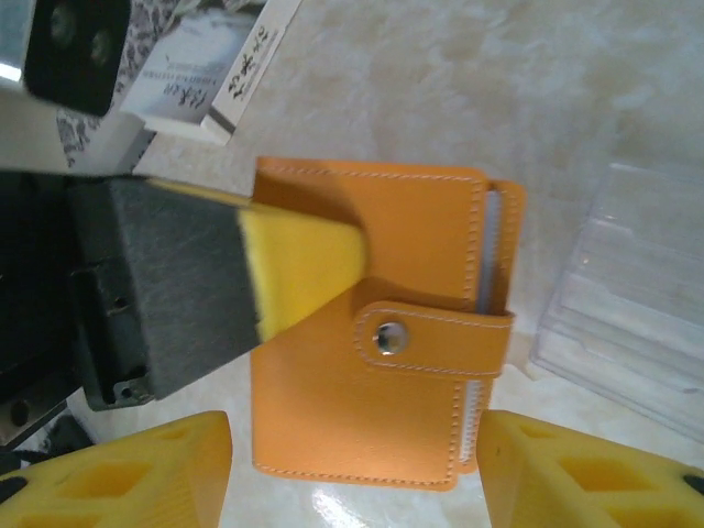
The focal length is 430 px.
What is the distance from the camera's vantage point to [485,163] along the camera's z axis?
1.139 feet

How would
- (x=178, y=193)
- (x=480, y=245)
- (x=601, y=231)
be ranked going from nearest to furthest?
(x=178, y=193) < (x=480, y=245) < (x=601, y=231)

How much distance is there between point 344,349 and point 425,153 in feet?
0.911

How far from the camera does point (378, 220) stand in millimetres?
129

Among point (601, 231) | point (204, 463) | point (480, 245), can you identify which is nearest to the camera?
point (204, 463)

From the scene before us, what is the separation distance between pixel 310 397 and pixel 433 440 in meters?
0.042

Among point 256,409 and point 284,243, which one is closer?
point 284,243

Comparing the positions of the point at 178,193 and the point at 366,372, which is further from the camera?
the point at 366,372

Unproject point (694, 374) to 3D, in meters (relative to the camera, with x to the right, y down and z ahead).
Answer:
(0.198, 0.061, 0.247)

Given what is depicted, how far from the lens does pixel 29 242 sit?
101mm

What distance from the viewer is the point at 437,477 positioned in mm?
140

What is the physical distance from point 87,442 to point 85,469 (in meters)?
0.453

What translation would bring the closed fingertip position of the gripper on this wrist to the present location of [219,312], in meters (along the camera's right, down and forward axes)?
(-0.035, -0.024, 0.019)

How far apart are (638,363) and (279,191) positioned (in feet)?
0.816

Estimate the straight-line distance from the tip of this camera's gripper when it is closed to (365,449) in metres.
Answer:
0.053

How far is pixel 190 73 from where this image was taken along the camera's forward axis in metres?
0.507

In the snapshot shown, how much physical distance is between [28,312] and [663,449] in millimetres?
304

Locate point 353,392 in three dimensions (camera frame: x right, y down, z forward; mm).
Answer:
(0, 39, 138)

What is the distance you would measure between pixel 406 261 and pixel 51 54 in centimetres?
11.2

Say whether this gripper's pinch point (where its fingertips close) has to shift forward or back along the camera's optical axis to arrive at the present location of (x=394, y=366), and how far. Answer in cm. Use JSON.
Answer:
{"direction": "forward", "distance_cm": 4.2}

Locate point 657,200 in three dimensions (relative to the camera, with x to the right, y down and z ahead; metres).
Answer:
(0.203, -0.045, 0.284)

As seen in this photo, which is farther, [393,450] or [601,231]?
[601,231]

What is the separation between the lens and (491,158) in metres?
0.346

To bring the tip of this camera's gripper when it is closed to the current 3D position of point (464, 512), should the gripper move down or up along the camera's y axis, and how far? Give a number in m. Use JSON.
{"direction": "down", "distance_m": 0.121}

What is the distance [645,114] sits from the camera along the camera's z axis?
305 millimetres

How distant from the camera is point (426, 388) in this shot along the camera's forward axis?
135 millimetres

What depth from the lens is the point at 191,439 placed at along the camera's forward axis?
0.076 meters
